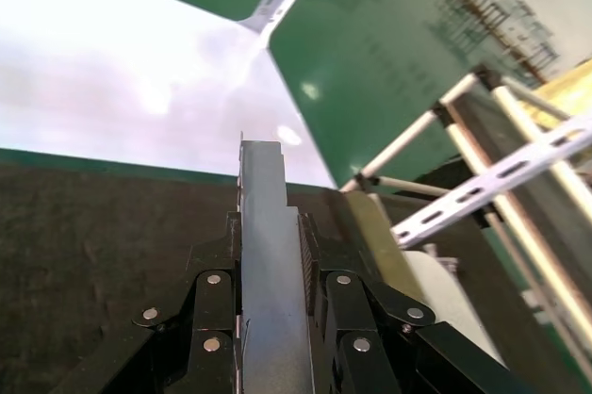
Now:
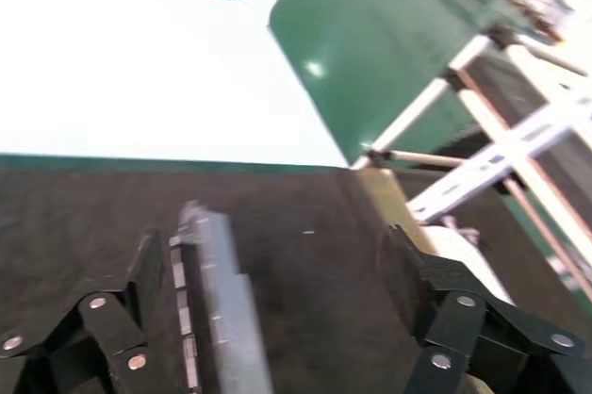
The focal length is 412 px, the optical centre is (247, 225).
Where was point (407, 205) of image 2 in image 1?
[391, 230]
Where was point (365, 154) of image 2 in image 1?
[353, 177]
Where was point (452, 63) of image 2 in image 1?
[443, 99]
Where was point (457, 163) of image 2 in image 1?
[441, 193]
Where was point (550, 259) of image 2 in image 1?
[525, 293]
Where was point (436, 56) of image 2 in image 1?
[428, 87]
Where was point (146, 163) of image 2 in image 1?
[150, 170]
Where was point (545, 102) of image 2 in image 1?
[527, 141]
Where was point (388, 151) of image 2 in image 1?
[376, 176]
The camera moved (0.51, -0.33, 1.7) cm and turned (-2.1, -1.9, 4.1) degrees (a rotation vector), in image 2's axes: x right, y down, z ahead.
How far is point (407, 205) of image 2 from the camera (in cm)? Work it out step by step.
Same point in image 1: (391, 230)
Lens distortion: small
Corrected for the turn = (391, 230) rotated by (2.1, 1.9, -4.1) degrees = (406, 204)
Shift in x = 406 - 407 = -1 px, too small to triangulate
Depth by eye ≈ 34.2 cm
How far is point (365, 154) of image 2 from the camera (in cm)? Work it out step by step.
Same point in image 1: (353, 177)
Lens distortion: small
Corrected for the turn = (353, 177) rotated by (2.1, 1.9, -4.1) degrees = (364, 153)
Shift in x = 364 - 365 = -1 px, too small to triangulate
Depth by eye ≈ 113.3 cm
